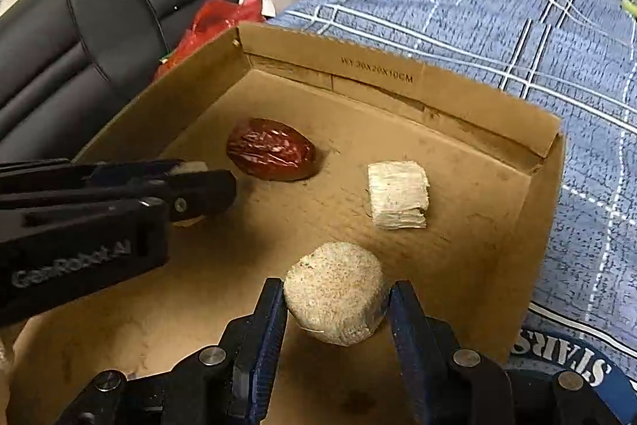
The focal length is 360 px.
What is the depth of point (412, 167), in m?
0.141
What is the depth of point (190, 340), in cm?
13.4
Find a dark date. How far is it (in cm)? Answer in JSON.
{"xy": [268, 150], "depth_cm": 16.3}
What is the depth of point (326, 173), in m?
0.175
